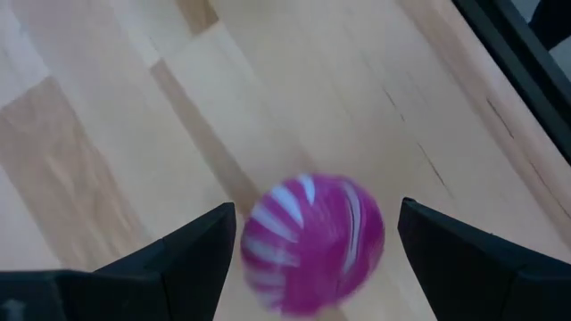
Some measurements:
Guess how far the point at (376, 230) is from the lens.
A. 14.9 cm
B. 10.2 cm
B
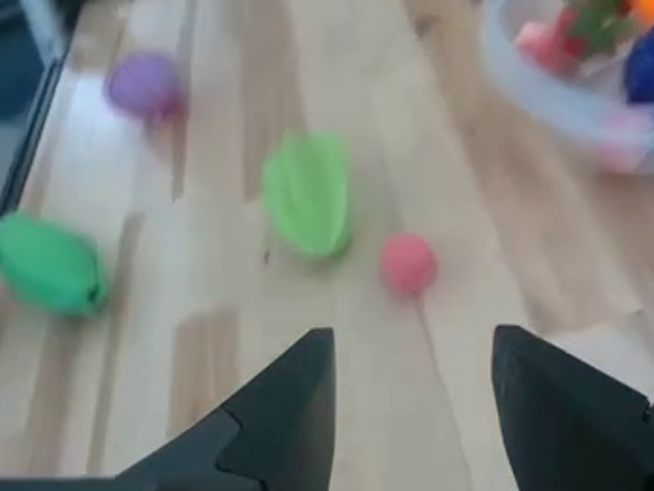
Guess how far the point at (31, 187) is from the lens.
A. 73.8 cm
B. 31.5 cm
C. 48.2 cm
C
